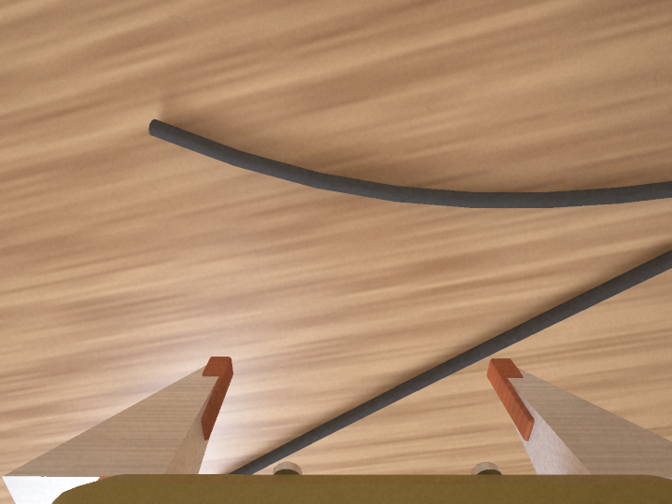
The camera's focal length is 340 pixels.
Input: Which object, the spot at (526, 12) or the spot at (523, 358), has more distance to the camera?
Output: The spot at (523, 358).
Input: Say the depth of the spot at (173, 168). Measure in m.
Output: Around 0.127 m.
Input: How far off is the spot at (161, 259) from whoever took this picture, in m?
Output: Around 0.142 m.
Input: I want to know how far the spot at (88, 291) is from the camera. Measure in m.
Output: Around 0.150 m.
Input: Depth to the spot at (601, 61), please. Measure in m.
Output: Around 0.109 m.
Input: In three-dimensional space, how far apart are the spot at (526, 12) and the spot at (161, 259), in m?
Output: Around 0.156 m.
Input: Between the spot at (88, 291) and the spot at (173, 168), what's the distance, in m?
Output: Around 0.071 m.
